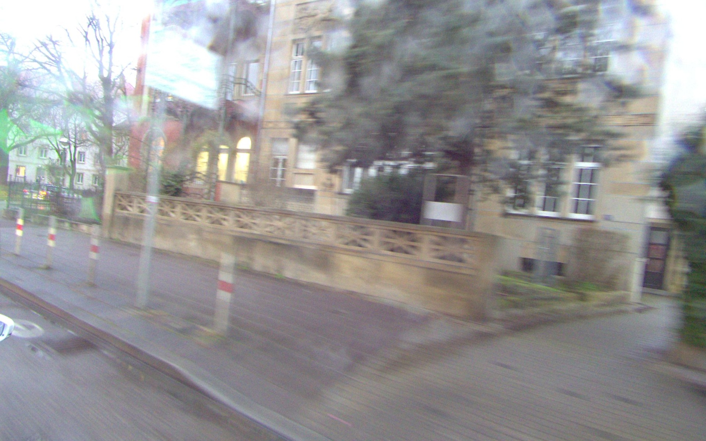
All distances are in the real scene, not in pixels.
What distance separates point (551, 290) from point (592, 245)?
2637 mm

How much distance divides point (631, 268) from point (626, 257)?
1.20 feet

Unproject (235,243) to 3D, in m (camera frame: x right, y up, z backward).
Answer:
(-2.73, -0.28, -8.32)

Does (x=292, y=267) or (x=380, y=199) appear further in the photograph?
(x=380, y=199)

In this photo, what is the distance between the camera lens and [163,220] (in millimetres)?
9324

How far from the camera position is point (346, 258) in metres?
7.02

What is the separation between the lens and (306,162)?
1495cm

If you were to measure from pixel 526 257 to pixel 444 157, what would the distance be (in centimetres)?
456

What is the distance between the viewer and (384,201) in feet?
31.8

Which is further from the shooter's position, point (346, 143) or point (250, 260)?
point (250, 260)

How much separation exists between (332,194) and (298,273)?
189 inches

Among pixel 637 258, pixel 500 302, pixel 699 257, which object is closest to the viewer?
pixel 699 257

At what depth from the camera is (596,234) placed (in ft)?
29.4

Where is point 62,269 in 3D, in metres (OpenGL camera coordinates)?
(-5.06, -0.66, -6.28)

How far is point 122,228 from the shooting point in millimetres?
10274

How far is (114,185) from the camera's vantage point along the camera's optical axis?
10.5 metres

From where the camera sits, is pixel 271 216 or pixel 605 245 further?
pixel 605 245

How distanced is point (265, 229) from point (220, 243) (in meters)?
1.31

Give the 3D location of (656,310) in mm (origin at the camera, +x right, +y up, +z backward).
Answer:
(7695, -1971, -9243)

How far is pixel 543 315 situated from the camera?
7.02 m

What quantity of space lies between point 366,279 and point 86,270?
5.02 meters

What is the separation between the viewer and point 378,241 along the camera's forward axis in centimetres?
675

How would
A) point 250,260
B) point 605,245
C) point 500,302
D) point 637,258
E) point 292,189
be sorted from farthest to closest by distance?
point 292,189 > point 637,258 > point 605,245 > point 250,260 > point 500,302
